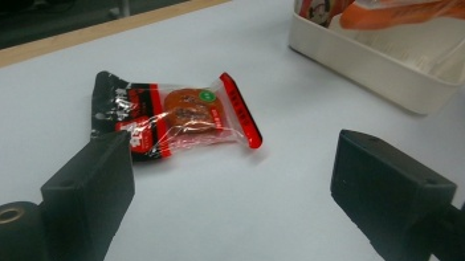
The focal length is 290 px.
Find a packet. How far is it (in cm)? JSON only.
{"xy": [175, 117], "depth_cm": 27.2}
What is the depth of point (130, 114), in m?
0.281
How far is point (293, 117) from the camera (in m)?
0.322
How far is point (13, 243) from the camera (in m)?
0.060
